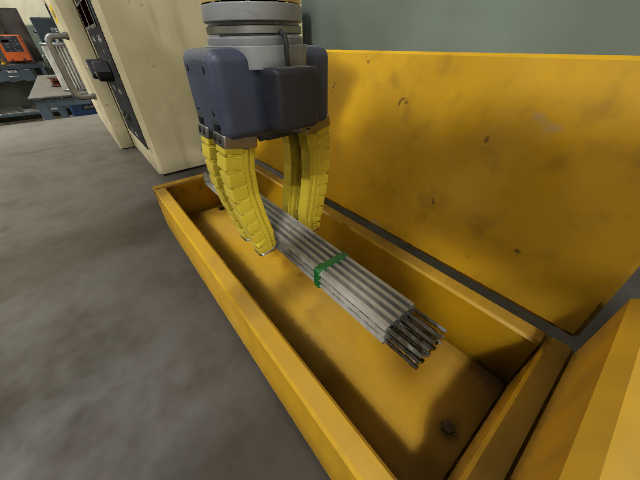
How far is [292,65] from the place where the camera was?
172 mm

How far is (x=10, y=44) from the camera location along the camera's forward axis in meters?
4.13

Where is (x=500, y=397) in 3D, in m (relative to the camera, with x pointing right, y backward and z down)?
(0.139, -0.206, 0.121)

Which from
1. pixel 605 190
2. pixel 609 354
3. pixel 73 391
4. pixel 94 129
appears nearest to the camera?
pixel 609 354

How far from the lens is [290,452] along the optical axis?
0.627 feet

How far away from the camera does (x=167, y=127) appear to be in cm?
54.3

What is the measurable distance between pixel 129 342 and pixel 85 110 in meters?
4.11

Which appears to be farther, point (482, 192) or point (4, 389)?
point (4, 389)

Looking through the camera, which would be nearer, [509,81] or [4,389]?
[509,81]

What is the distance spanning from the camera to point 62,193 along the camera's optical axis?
0.53 m

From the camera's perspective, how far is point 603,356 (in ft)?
0.40

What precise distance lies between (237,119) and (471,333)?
242 millimetres

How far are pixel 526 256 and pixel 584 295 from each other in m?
0.04

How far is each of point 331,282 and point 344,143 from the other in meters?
0.17

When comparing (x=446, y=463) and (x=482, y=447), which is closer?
(x=482, y=447)

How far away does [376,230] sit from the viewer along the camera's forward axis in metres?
0.41

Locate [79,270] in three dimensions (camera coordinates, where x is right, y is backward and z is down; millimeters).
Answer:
(-313, -347, 40)

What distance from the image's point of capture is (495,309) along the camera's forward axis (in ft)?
0.67

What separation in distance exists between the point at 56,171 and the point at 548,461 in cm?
90.0

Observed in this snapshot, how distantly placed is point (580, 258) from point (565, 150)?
69mm

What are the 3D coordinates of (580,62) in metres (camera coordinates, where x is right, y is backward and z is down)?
(0.152, -0.156, -0.104)

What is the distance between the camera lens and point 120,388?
8.97 inches

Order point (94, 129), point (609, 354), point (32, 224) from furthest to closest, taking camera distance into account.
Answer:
point (94, 129) → point (32, 224) → point (609, 354)
